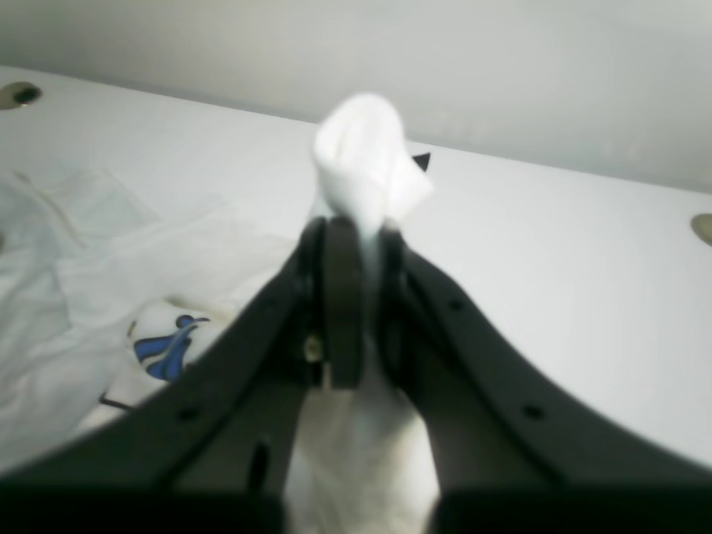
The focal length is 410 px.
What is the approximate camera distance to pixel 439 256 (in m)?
0.408

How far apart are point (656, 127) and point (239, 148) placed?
1.718 feet

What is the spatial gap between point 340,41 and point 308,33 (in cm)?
4.3

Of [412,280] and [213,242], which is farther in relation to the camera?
[213,242]

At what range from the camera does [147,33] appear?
58.4cm

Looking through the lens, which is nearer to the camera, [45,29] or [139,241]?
[139,241]

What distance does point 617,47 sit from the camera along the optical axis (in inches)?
17.87

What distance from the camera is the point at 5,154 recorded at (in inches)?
18.70

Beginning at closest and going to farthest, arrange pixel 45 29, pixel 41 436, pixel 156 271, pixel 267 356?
pixel 267 356
pixel 41 436
pixel 156 271
pixel 45 29

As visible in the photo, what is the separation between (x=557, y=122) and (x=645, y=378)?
1.124ft

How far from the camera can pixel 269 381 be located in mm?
72

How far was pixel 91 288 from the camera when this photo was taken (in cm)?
35.3

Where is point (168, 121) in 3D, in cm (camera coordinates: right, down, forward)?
(-24.9, -19.4, 54.6)

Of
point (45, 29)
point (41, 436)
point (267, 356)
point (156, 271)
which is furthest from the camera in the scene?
point (45, 29)

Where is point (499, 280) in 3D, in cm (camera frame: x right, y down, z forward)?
(13.9, 1.3, 39.1)

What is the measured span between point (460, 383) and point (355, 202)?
5.7cm

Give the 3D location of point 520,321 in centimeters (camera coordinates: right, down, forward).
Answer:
(14.7, 4.9, 35.9)

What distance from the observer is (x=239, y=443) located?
6.0 centimetres

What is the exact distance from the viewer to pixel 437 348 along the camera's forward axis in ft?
0.251

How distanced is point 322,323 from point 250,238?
0.330 metres

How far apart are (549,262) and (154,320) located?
37.3 centimetres

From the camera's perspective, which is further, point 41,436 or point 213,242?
point 213,242

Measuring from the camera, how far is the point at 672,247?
17.09 inches
